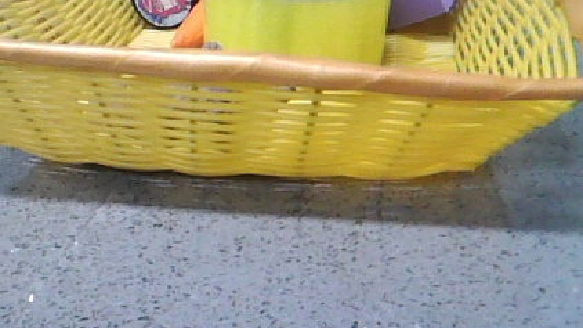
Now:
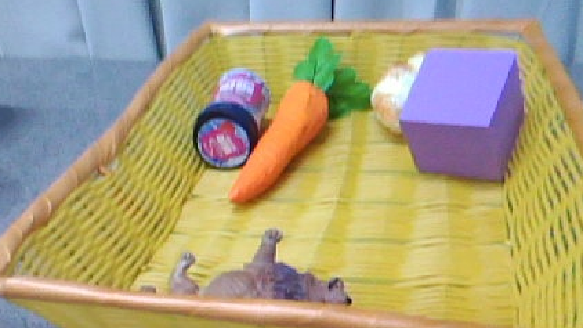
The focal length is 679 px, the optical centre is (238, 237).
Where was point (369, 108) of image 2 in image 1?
out of view
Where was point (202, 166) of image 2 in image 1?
[139, 25]
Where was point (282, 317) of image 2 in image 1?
[216, 67]
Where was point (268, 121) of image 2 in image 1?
out of view
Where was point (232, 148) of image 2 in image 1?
[173, 3]
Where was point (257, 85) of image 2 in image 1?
out of view
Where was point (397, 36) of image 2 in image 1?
out of view
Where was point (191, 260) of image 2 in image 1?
hidden
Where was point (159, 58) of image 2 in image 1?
out of view
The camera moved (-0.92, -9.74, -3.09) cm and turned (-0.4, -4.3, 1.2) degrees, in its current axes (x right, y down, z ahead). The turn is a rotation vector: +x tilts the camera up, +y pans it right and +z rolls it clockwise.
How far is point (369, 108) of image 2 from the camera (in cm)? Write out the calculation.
Same point in image 1: out of view, so can't triangulate
Estimated depth ≈ 57.4 cm
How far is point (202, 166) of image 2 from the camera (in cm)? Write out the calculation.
Same point in image 1: (139, 25)
Lens distortion: small
With the camera's turn undone = (139, 25) rotated by (0.4, 4.3, -1.2) degrees = (186, 23)
Parallax in y = 23 - 166 = -143 px
Pixels from centre = 23 - 237 = -214 px
Depth = (focal length × move down - pixels from centre × move ahead) / parallax = (679 × (-9.74) - (-214) × (-3.09)) / (-143) = (-6613.46 - 661.26) / (-143) = -7274.72 / (-143) = 50.9 cm
